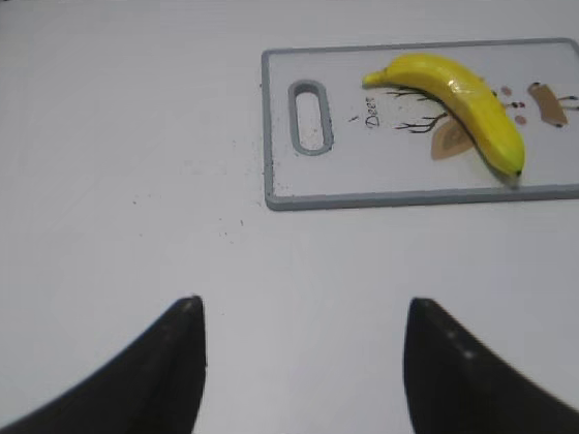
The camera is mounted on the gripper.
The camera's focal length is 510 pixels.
<question>Hey, which is nearer the camera, the surface at column 524, row 42 or the surface at column 221, row 180?</question>
<answer>The surface at column 221, row 180</answer>
<question>The surface at column 60, row 412 — depth? I need it in inches.</question>
<answer>2.9in</answer>
<question>Next: the surface at column 516, row 200 or the surface at column 180, row 328, which is closer to the camera?</question>
<answer>The surface at column 180, row 328</answer>
<question>What depth would a depth sensor at the camera report for the surface at column 90, row 385? I need it in inches.</question>
<answer>3.2in</answer>
